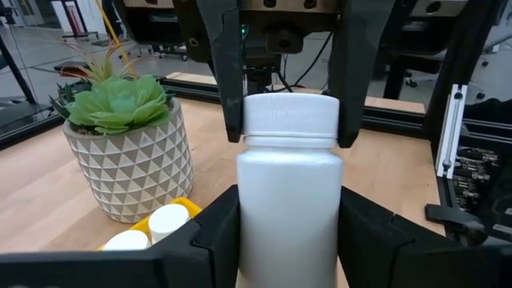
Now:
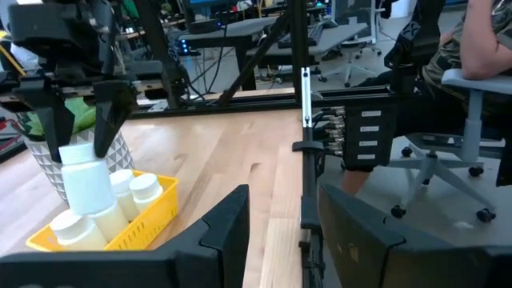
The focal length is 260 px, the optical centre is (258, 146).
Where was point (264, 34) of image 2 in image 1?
hidden
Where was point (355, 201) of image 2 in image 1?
on the gripper
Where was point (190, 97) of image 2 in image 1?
[273, 87]
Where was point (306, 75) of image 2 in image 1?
[458, 97]
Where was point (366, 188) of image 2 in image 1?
hidden
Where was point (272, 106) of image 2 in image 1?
[385, 126]
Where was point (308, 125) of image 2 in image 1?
[446, 174]
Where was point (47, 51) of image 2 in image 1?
moved
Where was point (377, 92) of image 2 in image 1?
out of view
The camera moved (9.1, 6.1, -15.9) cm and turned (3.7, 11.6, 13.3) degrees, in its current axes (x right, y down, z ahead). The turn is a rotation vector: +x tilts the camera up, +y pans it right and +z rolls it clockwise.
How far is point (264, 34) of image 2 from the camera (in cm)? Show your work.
In image 1: hidden, so can't triangulate
Depth by eye ≈ 117.0 cm
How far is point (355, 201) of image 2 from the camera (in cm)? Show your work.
In image 1: it moves with the camera, so can't triangulate
Depth by eye ≈ 8.6 cm
